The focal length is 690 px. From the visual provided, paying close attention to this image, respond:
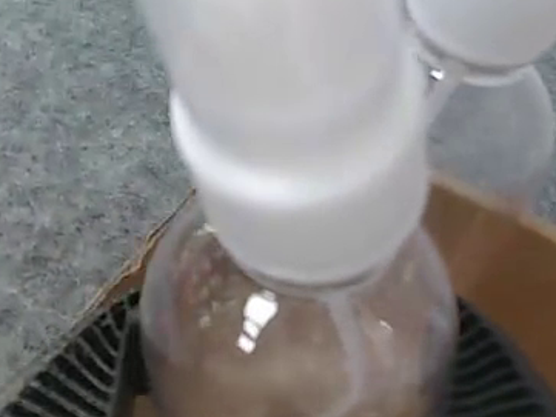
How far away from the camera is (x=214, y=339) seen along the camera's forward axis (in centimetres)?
8.9

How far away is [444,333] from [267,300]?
0.034 m

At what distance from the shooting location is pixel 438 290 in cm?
10.3

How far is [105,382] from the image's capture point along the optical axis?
9.9cm

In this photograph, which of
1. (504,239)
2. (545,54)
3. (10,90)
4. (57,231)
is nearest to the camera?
(504,239)

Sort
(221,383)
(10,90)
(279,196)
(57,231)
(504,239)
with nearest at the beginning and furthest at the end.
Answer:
1. (279,196)
2. (221,383)
3. (504,239)
4. (57,231)
5. (10,90)

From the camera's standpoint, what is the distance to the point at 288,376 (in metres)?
0.089

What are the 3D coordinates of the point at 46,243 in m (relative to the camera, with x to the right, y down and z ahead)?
(-0.069, 0.010, 0.206)

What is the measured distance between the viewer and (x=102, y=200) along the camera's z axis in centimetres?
22.0

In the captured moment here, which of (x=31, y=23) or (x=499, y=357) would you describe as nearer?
(x=499, y=357)

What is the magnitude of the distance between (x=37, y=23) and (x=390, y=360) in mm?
224

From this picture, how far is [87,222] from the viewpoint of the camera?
21.4cm

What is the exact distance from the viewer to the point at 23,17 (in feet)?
0.877

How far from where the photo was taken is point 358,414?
0.096 metres

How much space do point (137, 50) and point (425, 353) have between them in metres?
0.204

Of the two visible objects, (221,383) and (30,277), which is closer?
(221,383)

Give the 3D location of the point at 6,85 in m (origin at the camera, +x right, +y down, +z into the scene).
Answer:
(-0.097, -0.044, 0.244)

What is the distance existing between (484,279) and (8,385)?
0.126m

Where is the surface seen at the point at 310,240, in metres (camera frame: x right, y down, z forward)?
(0.003, 0.003, 0.070)

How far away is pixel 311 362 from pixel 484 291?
0.114 m

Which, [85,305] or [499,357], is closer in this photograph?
[499,357]

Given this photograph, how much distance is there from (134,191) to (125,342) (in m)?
0.125

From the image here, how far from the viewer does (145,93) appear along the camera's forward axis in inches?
10.05
